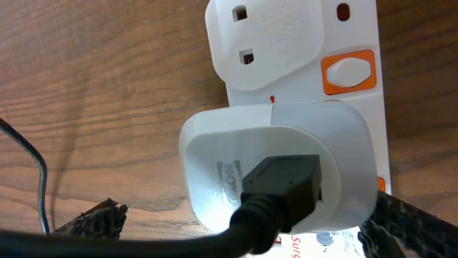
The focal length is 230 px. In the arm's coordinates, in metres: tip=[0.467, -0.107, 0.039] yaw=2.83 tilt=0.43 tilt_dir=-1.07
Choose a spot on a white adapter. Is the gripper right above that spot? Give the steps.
White adapter: pixel (295, 49)
Spot straight below the gripper: (226, 213)
Gap right in the picture ≈ 0.023 m
Gap up in the picture ≈ 0.066 m
Picture right, in the arm's axes = (cos(yaw), sin(yaw)) = (cos(2.83), sin(2.83)) = (-0.952, 0.307)
Picture up, in the arm's axes = (-sin(yaw), cos(yaw)) = (-0.307, -0.952)
Move = gap right · picture right + gap up · picture up = 0.023 · (-0.952, 0.307) + 0.066 · (-0.307, -0.952) = (-0.042, -0.056) m
New position = tip + move = (0.467, -0.107) + (-0.042, -0.056) = (0.425, -0.163) m
Distance to move = √((-0.042)² + (-0.056)²) = 0.070 m
Lined up (within 0.02 m)? 0.070 ≥ 0.02, so no
